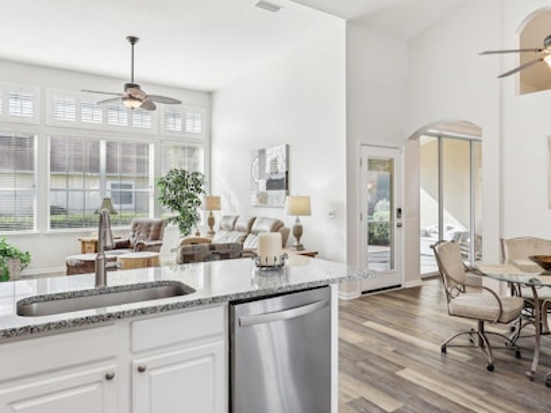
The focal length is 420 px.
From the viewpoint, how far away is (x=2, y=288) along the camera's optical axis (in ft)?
7.08

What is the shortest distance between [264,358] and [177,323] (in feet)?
1.62

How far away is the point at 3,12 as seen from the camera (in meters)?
5.44

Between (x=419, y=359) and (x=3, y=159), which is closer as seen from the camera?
(x=419, y=359)

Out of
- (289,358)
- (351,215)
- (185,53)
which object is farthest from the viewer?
(185,53)

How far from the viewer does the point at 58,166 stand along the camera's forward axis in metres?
7.79

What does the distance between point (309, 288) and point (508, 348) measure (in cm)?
245

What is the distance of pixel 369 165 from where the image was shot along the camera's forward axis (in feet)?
19.0

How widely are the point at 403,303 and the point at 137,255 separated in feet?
12.4

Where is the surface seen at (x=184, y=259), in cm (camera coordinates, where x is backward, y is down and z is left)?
(-316, 39, 66)

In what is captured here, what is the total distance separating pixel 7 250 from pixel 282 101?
4754 millimetres

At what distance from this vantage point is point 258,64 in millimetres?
7334

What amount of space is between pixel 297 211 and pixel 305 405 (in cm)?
358

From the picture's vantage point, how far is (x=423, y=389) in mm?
2969

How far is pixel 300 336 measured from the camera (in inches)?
87.6

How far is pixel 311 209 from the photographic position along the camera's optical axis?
6114 millimetres

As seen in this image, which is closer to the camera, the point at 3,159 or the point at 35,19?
the point at 35,19

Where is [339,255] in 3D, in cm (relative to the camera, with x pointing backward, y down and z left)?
(-563, 66, -88)

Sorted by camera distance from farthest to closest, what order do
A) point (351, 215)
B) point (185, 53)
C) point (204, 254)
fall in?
point (185, 53)
point (351, 215)
point (204, 254)

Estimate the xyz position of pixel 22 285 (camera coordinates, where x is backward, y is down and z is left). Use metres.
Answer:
(-2.22, 0.39, 1.25)

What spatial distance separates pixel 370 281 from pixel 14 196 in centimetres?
611

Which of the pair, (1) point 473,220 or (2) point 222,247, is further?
(1) point 473,220

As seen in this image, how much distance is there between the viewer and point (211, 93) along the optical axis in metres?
9.13
